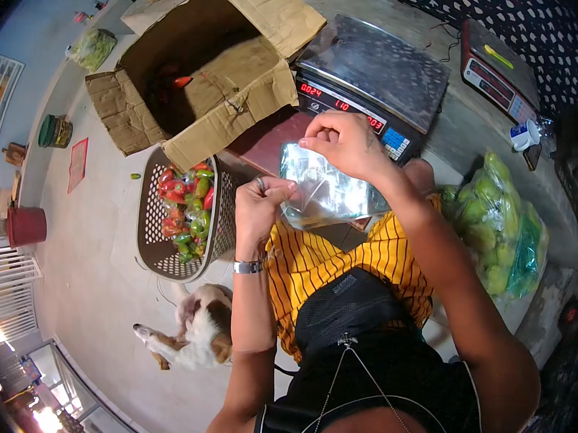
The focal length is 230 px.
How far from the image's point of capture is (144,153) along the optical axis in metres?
1.014

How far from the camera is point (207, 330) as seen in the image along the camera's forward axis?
0.769 metres

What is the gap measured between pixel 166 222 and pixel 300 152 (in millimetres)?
557

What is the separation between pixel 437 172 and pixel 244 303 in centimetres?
95.5

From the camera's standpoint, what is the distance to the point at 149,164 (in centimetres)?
63.4

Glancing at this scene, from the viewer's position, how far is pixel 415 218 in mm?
287

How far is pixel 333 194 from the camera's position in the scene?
53.9 centimetres

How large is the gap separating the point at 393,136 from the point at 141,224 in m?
0.800

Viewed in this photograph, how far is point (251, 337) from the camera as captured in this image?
35.1 cm

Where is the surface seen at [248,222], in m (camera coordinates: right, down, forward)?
(-0.062, 0.010, 0.341)

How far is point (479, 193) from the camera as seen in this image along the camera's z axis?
0.494 m

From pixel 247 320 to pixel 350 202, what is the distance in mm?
349

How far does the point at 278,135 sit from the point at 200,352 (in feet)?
2.625

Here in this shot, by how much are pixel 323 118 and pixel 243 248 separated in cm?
22.9

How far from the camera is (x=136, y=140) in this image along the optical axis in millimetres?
364

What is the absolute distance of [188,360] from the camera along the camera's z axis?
654mm

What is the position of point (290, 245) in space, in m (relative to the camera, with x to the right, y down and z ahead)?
(0.002, 0.064, 0.503)

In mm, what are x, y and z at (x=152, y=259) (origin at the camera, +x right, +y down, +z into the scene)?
(-474, 149, 671)
